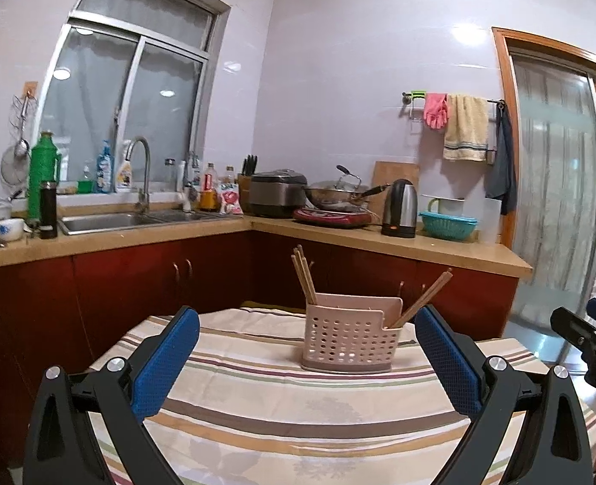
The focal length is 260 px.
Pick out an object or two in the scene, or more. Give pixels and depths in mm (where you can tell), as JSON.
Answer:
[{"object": "pink perforated utensil basket", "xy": [351, 342], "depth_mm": 448}, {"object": "striped cloth", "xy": [308, 425], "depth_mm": 331}, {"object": "sink", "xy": [138, 220]}]

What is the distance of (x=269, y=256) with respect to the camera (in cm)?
115.0

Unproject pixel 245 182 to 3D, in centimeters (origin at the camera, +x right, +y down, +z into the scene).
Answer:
(-30.0, -34.1, 144.9)

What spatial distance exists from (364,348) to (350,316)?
7.9 cm

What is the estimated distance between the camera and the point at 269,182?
1256 mm

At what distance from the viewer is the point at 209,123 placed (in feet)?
4.922

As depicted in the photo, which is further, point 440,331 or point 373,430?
point 373,430

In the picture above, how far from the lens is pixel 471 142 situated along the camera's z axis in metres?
1.001

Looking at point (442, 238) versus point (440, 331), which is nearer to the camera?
point (440, 331)

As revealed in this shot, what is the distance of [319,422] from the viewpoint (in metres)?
0.337

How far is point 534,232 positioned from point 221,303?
1.784 metres

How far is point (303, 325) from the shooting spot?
2.205 feet

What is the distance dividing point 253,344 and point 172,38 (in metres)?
1.768

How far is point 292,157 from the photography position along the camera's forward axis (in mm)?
1693

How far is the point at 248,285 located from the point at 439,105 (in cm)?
130.6

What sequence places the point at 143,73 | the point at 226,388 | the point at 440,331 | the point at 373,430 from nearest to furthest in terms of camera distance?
1. the point at 440,331
2. the point at 373,430
3. the point at 226,388
4. the point at 143,73

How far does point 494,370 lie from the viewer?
60 mm

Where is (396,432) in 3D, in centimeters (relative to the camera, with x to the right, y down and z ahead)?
(14.6, 29.4, 30.5)
